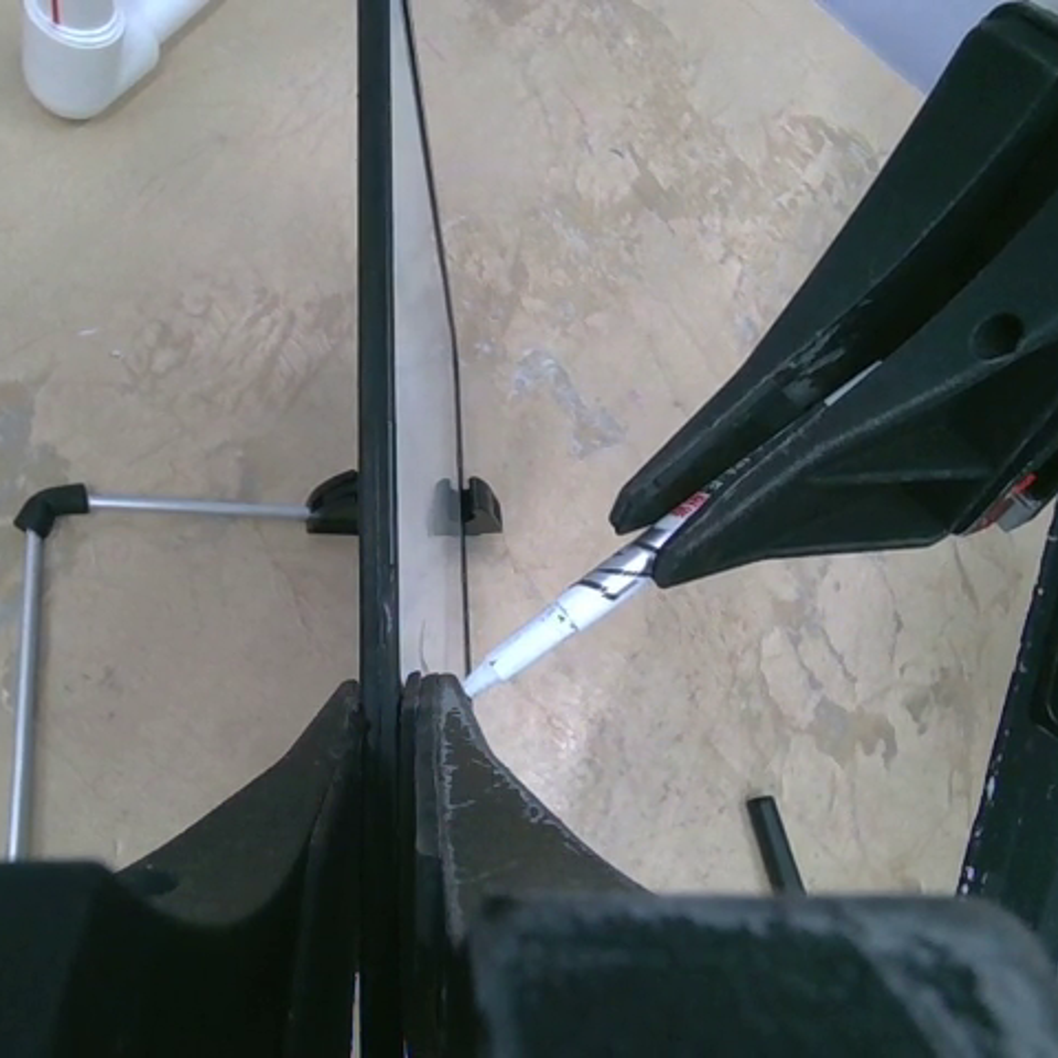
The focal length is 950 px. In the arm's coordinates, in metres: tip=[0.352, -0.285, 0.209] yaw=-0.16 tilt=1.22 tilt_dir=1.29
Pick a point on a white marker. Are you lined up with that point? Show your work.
White marker: pixel (616, 578)
Where the gripper would land if it went straight down: (247, 797)
Error right in the image: about 0.056 m
Error up in the image: about 0.033 m
Image right, in the arm's axes = (cos(yaw), sin(yaw)) = (cos(-0.16), sin(-0.16)) = (0.987, -0.159)
Image up, in the arm's axes = (-sin(yaw), cos(yaw)) = (0.159, 0.987)
Move = error right * image right + error up * image up = 0.056 * (0.987, -0.159) + 0.033 * (0.159, 0.987) = (0.061, 0.024) m
Goal = tip + move = (0.352, -0.285) + (0.061, 0.024) = (0.413, -0.261) m
Distance to move = sqrt(0.061^2 + 0.024^2) = 0.066 m
Lined up (within 0.02 m)? 0.066 >= 0.02, so no
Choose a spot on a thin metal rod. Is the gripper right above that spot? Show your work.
Thin metal rod: pixel (31, 541)
Where the gripper would land if it went straight down: (247, 797)
Error right in the image: about -0.078 m
Error up in the image: about 0.080 m
Image right, in the arm's axes = (cos(yaw), sin(yaw)) = (cos(-0.16), sin(-0.16)) = (0.987, -0.159)
Image up, in the arm's axes = (-sin(yaw), cos(yaw)) = (0.159, 0.987)
Move = error right * image right + error up * image up = -0.078 * (0.987, -0.159) + 0.080 * (0.159, 0.987) = (-0.064, 0.091) m
Goal = tip + move = (0.352, -0.285) + (-0.064, 0.091) = (0.288, -0.194) m
Distance to move = sqrt((-0.064)^2 + 0.091^2) = 0.111 m
Lined up (within 0.02 m)? 0.111 >= 0.02, so no
